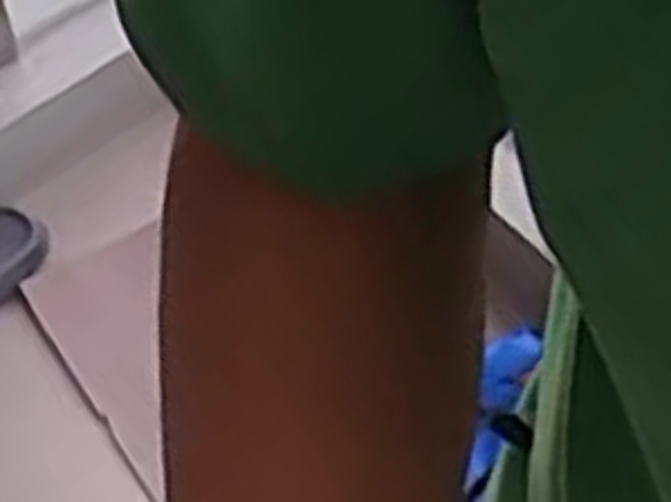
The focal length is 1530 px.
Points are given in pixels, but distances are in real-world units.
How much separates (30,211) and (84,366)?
0.175m

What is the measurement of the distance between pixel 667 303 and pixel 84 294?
1.344m

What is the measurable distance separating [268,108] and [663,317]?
0.415ft

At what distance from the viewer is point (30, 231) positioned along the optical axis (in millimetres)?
1576

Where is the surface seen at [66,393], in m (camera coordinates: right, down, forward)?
(-0.269, 0.142, 1.525)

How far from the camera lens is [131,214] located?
1.606 meters

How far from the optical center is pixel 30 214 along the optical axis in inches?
62.33

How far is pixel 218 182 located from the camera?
0.436 metres

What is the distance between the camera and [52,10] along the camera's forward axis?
161.7cm

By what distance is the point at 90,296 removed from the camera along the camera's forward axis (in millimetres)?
1575

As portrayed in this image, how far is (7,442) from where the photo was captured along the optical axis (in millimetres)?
1504

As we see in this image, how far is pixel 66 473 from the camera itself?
1.488 meters

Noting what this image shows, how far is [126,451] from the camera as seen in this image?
1.496 m

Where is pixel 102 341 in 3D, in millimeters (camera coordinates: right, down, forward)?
(-238, 92, 1553)

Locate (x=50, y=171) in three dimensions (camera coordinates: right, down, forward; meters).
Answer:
(-0.300, -0.084, 1.601)
